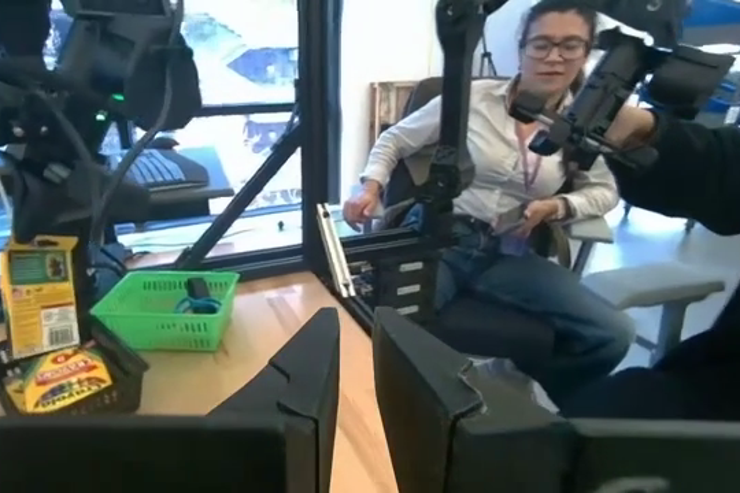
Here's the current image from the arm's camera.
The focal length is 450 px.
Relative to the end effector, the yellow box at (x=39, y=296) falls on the left.
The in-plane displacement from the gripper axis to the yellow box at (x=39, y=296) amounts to 27 cm to the left and 13 cm down.
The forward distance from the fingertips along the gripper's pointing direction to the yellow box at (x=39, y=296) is 28 cm.
